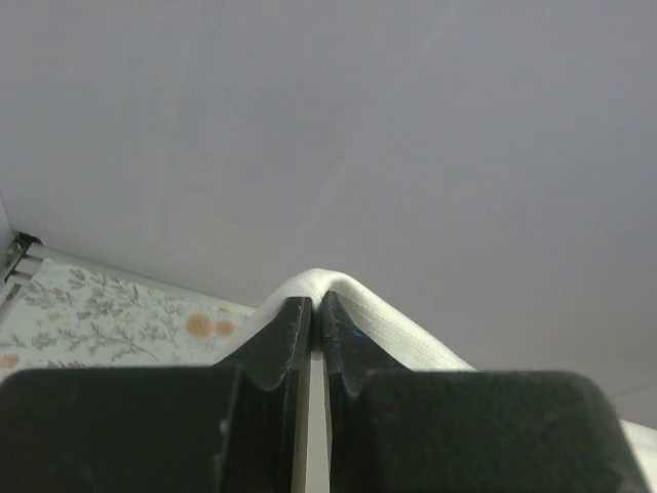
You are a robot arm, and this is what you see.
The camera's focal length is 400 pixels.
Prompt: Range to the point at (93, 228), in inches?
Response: 22.1 inches

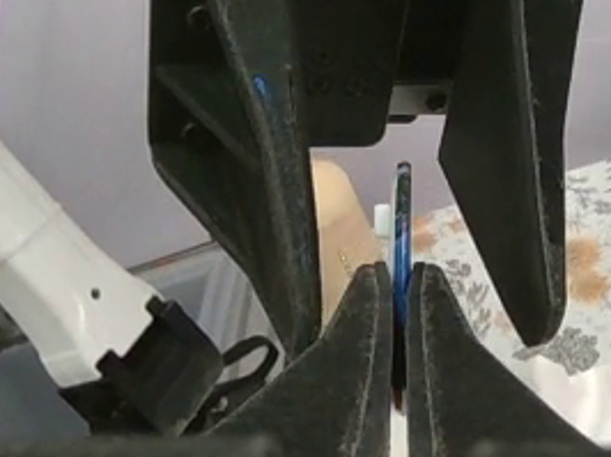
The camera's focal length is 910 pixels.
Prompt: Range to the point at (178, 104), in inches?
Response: 8.1 inches

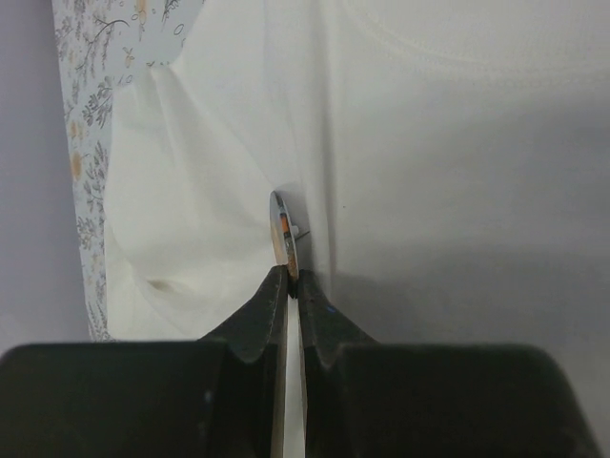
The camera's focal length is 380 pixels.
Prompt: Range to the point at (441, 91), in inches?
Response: 4.3 inches

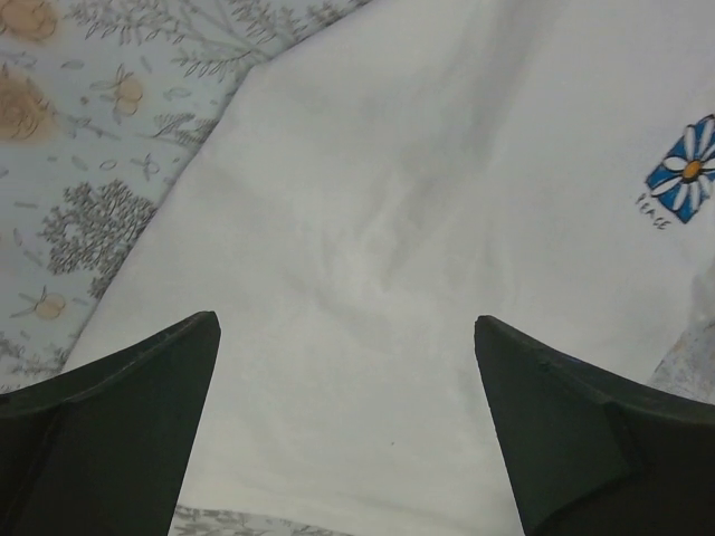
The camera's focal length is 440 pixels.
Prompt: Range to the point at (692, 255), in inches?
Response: 16.0 inches

